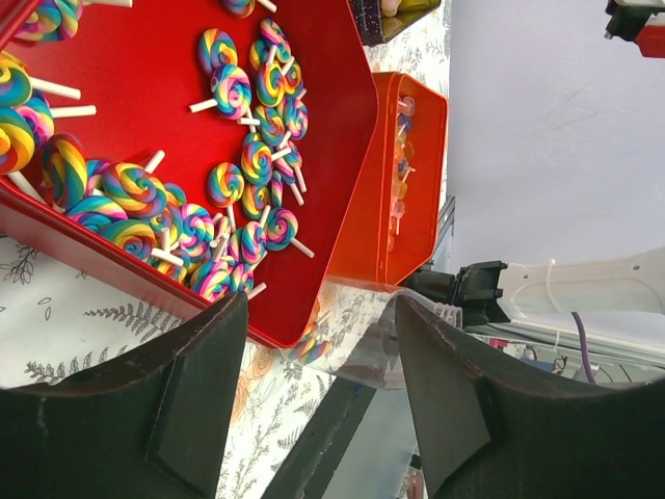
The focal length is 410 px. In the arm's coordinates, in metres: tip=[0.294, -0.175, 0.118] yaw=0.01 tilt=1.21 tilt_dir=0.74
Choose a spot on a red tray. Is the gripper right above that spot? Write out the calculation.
Red tray: at (130, 57)
Going straight down, the gripper lands at: (167, 275)
Offset right in the image ≈ 0.002 m
Offset up in the image ≈ 0.095 m
Image right, in the arm's axes = (cos(yaw), sin(yaw)) = (cos(0.01), sin(0.01)) = (1.000, 0.010)
Image up, in the arm's axes = (-sin(yaw), cos(yaw)) = (-0.010, 1.000)
Move = offset right · image right + offset up · image up = 0.002 · (1.000, 0.010) + 0.095 · (-0.010, 1.000) = (0.001, 0.095) m
Target = tip + move = (0.294, -0.175) + (0.001, 0.095) = (0.295, -0.080) m
Distance to move = √(0.001² + 0.095²) = 0.095 m
Lined up (within 0.02 m)? 0.095 ≥ 0.02, so no
